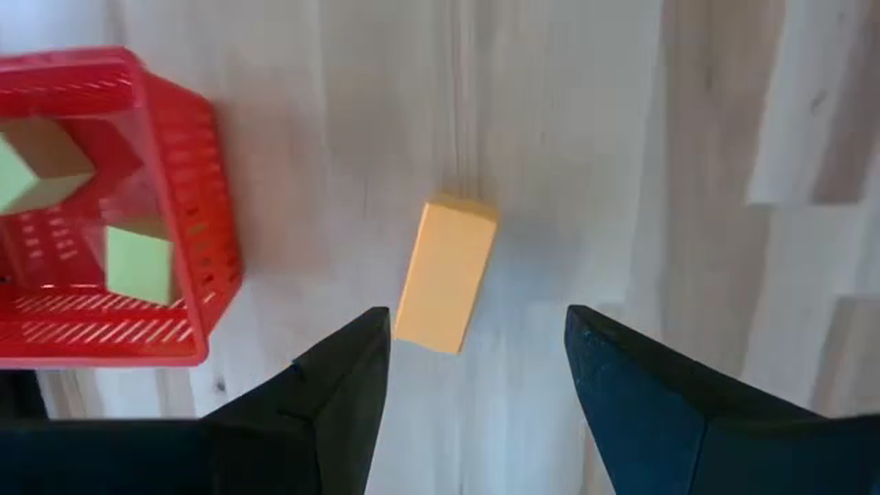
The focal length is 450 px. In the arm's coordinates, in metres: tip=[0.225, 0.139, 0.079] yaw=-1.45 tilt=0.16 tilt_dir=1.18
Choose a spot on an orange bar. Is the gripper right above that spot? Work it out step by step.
Orange bar: at (446, 275)
Where the gripper would land: (494, 254)
Gap right in the image ~ -0.019 m
Gap up in the image ~ -0.009 m
Image right, in the arm's axes = (cos(yaw), sin(yaw)) = (cos(-1.45), sin(-1.45)) = (0.121, -0.993)
Image up, in the arm's axes = (-sin(yaw), cos(yaw)) = (0.993, 0.121)
Move = gap right * image right + gap up * image up = -0.019 * (0.121, -0.993) + (-0.009) * (0.993, 0.121) = (-0.011, 0.018) m
Goal = tip + move = (0.225, 0.139) + (-0.011, 0.018) = (0.214, 0.157) m
Length of the move = sqrt((-0.011)**2 + 0.018**2) = 0.021 m
Lined up (within 0.02 m)? 0.021 >= 0.02, so no
